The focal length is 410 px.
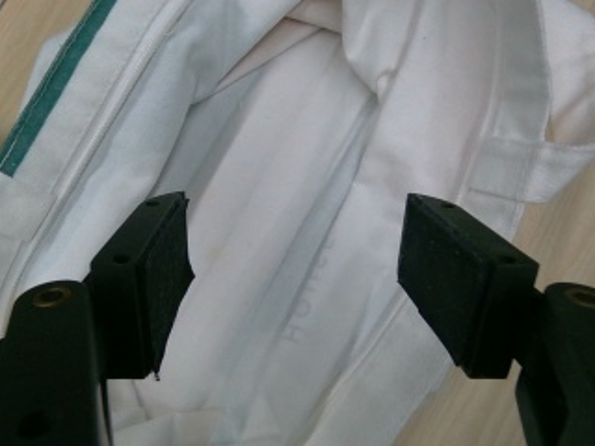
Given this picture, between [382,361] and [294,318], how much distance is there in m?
0.04

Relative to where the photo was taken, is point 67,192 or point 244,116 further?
point 244,116

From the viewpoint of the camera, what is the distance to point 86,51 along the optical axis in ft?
0.57

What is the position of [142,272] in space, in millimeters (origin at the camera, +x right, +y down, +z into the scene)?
(-29, 9, 74)

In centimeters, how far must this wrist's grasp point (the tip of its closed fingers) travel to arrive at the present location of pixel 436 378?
9.4

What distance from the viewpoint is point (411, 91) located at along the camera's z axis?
19.8cm

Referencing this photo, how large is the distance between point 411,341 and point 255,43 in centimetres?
17.7

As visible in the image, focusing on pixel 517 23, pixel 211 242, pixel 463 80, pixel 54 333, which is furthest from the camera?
pixel 211 242

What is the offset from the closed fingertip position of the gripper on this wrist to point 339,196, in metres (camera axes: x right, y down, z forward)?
(0.019, -0.016, 0.097)

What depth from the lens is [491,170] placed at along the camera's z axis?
0.17 m

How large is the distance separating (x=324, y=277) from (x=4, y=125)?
0.756 ft

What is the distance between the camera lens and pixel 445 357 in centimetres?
16.4

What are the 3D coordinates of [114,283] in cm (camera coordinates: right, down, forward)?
(-3.4, 1.1, 7.3)

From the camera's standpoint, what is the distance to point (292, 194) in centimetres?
22.4

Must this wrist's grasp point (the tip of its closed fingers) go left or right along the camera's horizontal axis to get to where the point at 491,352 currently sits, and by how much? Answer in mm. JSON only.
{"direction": "right", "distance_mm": 36}

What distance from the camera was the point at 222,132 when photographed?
0.777 feet

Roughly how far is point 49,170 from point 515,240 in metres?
0.23

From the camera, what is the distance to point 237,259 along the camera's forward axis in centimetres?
22.0

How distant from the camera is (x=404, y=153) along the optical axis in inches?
7.82

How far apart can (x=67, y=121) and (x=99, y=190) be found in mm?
34

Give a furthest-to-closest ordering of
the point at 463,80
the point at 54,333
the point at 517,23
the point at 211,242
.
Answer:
the point at 211,242, the point at 463,80, the point at 517,23, the point at 54,333

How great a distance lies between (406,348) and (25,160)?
184 mm

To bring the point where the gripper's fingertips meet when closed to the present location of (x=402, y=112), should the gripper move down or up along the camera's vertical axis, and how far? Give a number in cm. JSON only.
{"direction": "up", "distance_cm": 5.6}

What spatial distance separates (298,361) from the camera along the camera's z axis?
0.17m

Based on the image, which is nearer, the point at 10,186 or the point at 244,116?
the point at 10,186

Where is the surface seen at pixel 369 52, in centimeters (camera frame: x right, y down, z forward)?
(3.7, -8.8, 21.1)

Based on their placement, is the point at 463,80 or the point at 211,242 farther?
the point at 211,242
